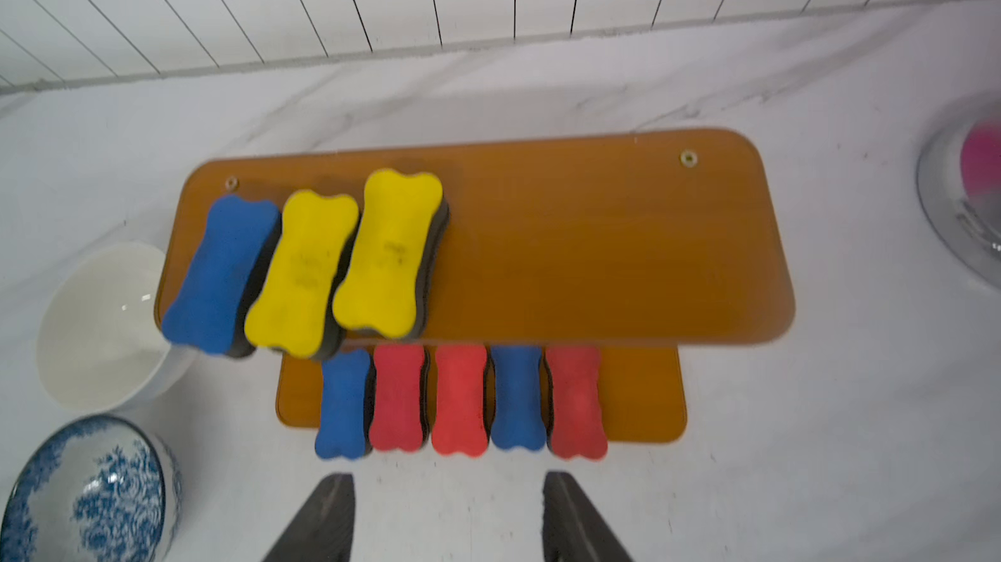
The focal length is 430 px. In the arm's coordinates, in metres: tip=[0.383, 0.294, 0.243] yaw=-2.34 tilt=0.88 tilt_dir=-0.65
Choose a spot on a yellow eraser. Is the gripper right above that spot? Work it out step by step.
Yellow eraser: pixel (287, 323)
Spot straight below the gripper: (495, 466)
Gap right in the picture ~ -0.080 m
Gap up in the picture ~ 0.056 m
Picture right, in the arm's axes = (cos(yaw), sin(yaw)) = (cos(-2.34), sin(-2.34)) = (-0.696, -0.718)
Picture up, in the arm's axes = (-sin(yaw), cos(yaw)) = (0.718, -0.696)
Move = gap right * picture right + gap up * picture up = -0.080 * (-0.696, -0.718) + 0.056 * (0.718, -0.696) = (0.096, 0.018) m
Target = tip + move = (0.383, 0.294) + (0.096, 0.018) = (0.479, 0.312) m
Distance to move = sqrt(0.096**2 + 0.018**2) = 0.098 m
Lined up (within 0.02 m)? 0.098 >= 0.02, so no
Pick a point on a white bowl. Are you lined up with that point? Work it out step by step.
White bowl: pixel (110, 362)
Spot straight below the gripper: (495, 466)
Gap right in the picture ~ -0.319 m
Gap up in the picture ~ 0.070 m
Picture right, in the arm's axes = (cos(yaw), sin(yaw)) = (cos(-2.34), sin(-2.34)) = (-0.696, -0.718)
Picture up, in the arm's axes = (-sin(yaw), cos(yaw)) = (0.718, -0.696)
Move = gap right * picture right + gap up * picture up = -0.319 * (-0.696, -0.718) + 0.070 * (0.718, -0.696) = (0.272, 0.180) m
Target = tip + move = (0.383, 0.294) + (0.272, 0.180) = (0.655, 0.474) m
Distance to move = sqrt(0.272**2 + 0.180**2) = 0.326 m
Lined up (within 0.02 m)? 0.326 >= 0.02, so no
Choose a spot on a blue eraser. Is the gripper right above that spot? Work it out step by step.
Blue eraser: pixel (203, 321)
Spot straight below the gripper: (495, 466)
Gap right in the picture ~ -0.120 m
Gap up in the picture ~ 0.058 m
Picture right, in the arm's axes = (cos(yaw), sin(yaw)) = (cos(-2.34), sin(-2.34)) = (-0.696, -0.718)
Picture up, in the arm's axes = (-sin(yaw), cos(yaw)) = (0.718, -0.696)
Move = gap right * picture right + gap up * picture up = -0.120 * (-0.696, -0.718) + 0.058 * (0.718, -0.696) = (0.125, 0.046) m
Target = tip + move = (0.383, 0.294) + (0.125, 0.046) = (0.508, 0.340) m
Distance to move = sqrt(0.125**2 + 0.046**2) = 0.133 m
Lined up (within 0.02 m)? 0.133 >= 0.02, so no
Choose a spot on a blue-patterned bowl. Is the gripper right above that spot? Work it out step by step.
Blue-patterned bowl: pixel (93, 502)
Spot straight below the gripper: (495, 466)
Gap right in the picture ~ -0.300 m
Gap up in the picture ~ -0.026 m
Picture right, in the arm's axes = (cos(yaw), sin(yaw)) = (cos(-2.34), sin(-2.34)) = (-0.696, -0.718)
Picture up, in the arm's axes = (-sin(yaw), cos(yaw)) = (0.718, -0.696)
Move = gap right * picture right + gap up * picture up = -0.300 * (-0.696, -0.718) + (-0.026) * (0.718, -0.696) = (0.190, 0.233) m
Target = tip + move = (0.383, 0.294) + (0.190, 0.233) = (0.573, 0.527) m
Distance to move = sqrt(0.190**2 + 0.233**2) = 0.301 m
Lined up (within 0.02 m)? 0.301 >= 0.02, so no
